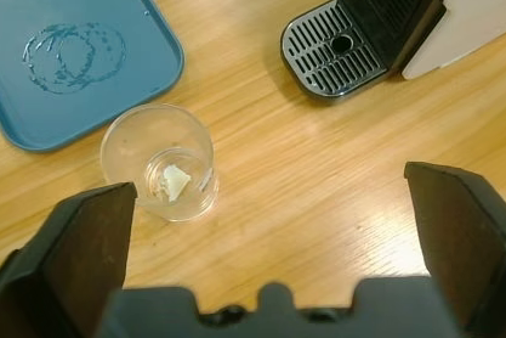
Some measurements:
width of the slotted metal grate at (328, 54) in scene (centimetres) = 7.4
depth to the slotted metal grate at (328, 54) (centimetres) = 31.9
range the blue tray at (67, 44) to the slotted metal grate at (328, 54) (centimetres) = 23.9
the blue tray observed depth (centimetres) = 33.1
